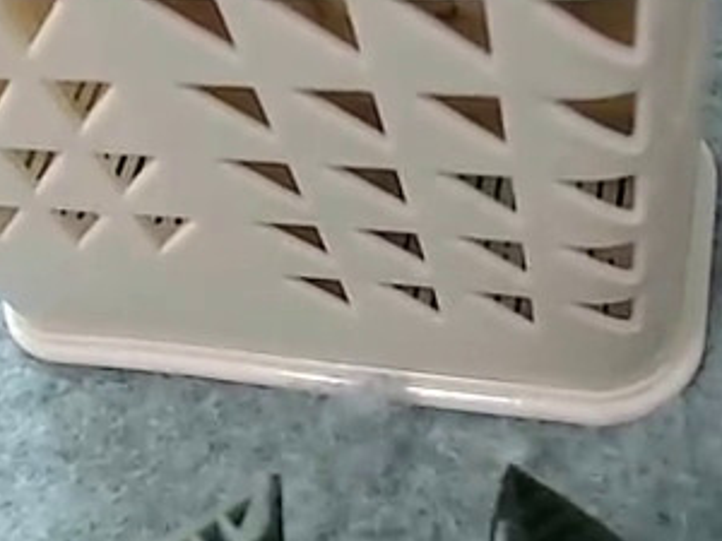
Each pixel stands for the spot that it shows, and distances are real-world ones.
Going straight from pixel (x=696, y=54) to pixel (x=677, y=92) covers 0.5 cm.
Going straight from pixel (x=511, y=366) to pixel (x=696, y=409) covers 3.4 cm.
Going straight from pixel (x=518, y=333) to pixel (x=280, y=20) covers 7.3 cm.
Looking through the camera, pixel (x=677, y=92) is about 13.0 cm away.
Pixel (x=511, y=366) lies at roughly 18.9 cm from the camera.
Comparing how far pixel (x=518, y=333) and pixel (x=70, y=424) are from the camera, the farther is pixel (x=70, y=424).
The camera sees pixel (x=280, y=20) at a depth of 12.7 cm.
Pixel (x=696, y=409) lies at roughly 19.0 cm from the camera.
